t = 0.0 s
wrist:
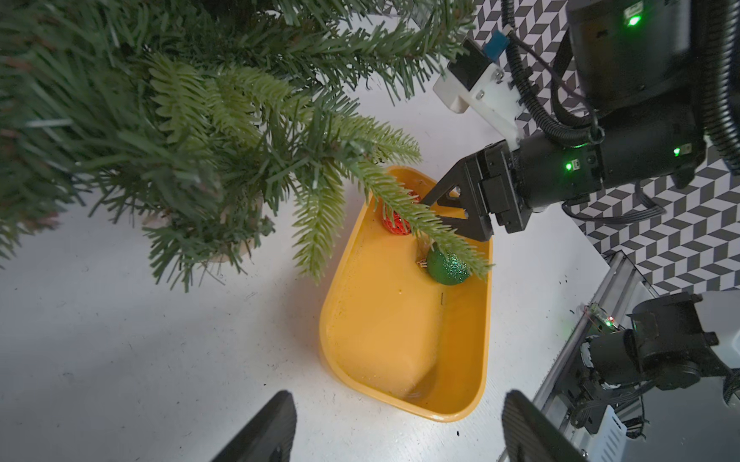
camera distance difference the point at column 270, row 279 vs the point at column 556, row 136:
4in
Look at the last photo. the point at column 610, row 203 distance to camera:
23in
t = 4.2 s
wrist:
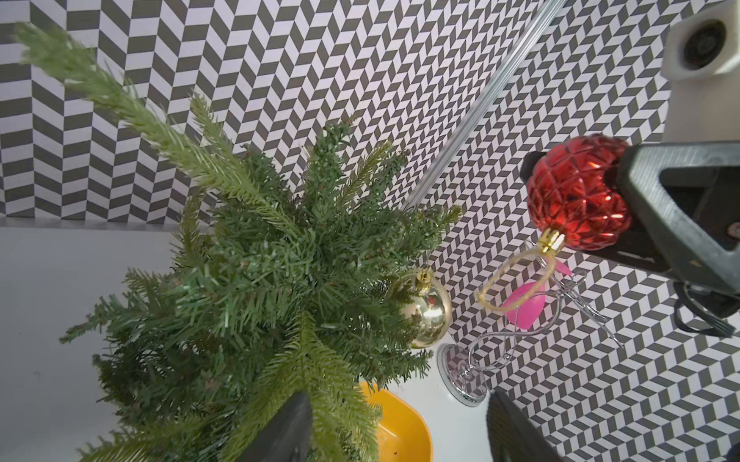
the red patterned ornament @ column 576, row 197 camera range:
5in
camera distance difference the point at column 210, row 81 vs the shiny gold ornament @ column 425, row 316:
8in
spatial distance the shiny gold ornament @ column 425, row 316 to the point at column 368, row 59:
19in
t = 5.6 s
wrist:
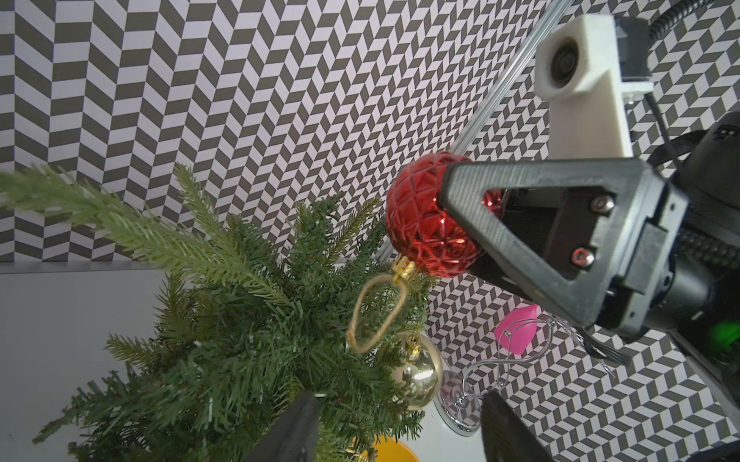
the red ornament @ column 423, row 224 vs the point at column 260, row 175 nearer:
The red ornament @ column 423, row 224
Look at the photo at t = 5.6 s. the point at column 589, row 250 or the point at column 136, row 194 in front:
The point at column 589, row 250
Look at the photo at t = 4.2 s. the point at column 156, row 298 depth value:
7in
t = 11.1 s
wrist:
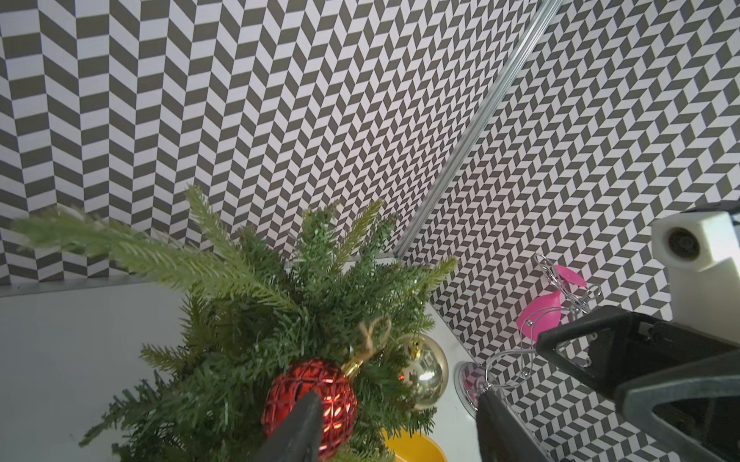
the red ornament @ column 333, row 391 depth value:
6in
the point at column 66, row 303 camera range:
17in
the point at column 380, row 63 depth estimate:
20in
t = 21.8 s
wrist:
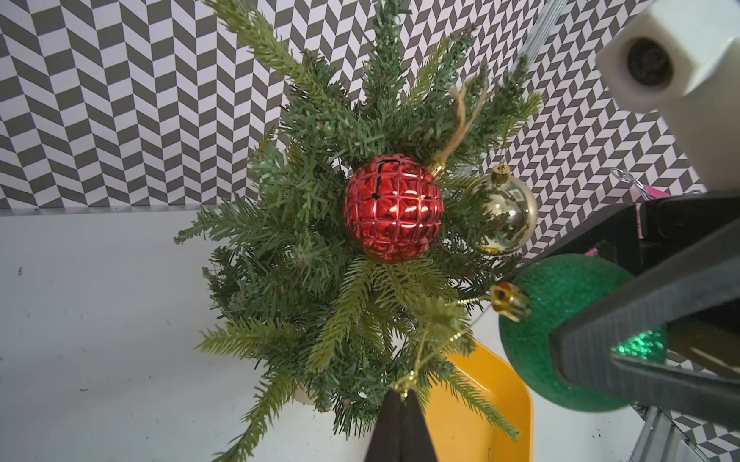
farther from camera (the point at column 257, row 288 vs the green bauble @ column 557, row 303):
The point at column 257, row 288
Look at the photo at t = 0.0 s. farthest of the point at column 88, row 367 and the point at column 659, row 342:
The point at column 659, row 342
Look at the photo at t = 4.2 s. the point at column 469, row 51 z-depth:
25in
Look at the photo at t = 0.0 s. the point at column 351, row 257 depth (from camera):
14in
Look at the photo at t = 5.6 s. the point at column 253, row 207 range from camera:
23in
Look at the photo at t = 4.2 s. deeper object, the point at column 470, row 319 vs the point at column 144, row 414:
The point at column 470, row 319
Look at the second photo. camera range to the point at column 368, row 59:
21in
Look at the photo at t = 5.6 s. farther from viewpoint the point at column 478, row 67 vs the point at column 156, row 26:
The point at column 478, row 67
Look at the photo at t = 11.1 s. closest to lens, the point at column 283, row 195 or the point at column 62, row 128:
The point at column 62, row 128
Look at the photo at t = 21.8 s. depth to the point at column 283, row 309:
7in
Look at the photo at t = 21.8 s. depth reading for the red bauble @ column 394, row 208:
6in
